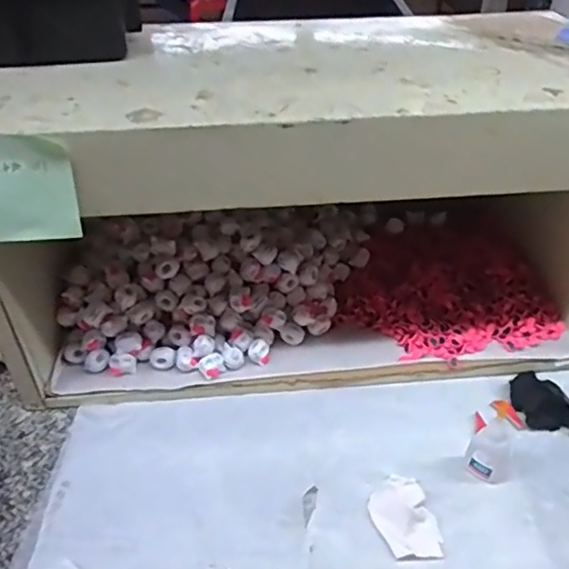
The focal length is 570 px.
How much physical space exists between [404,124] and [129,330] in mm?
345

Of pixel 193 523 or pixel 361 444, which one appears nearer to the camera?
pixel 193 523

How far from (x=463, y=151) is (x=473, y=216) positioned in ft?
1.165

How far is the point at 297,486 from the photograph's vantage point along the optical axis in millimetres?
488

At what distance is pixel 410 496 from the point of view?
0.474 meters

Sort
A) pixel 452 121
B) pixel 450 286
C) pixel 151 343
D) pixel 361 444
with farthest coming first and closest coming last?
pixel 450 286 → pixel 151 343 → pixel 361 444 → pixel 452 121

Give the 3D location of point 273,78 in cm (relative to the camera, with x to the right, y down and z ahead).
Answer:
(-0.9, -17.0, 47.9)

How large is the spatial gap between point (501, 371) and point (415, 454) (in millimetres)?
139

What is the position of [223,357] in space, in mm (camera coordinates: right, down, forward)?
(-62, 76, 590)

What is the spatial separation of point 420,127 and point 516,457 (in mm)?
306

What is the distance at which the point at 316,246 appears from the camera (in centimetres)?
68.4

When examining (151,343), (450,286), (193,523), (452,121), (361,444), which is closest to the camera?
(452,121)

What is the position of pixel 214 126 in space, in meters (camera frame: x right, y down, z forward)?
(-0.049, -0.110, 0.408)

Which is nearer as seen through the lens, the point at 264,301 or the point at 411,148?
the point at 411,148

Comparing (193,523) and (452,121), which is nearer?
(452,121)

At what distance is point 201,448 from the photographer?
0.524 m

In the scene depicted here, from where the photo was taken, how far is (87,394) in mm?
580

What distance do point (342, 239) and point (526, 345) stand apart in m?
0.246

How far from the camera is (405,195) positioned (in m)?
0.467

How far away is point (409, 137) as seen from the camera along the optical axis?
16.95 inches

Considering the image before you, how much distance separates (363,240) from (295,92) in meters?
0.306

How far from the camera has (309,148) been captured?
0.433m

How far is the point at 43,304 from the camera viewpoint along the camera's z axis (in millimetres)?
666
